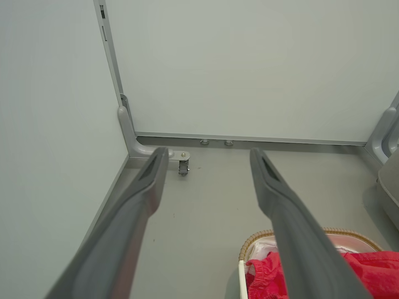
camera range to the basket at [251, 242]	37.8 cm.
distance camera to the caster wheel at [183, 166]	65.9 cm.
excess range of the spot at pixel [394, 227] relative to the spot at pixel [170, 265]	7.4 cm.
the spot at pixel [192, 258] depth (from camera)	48.7 cm.
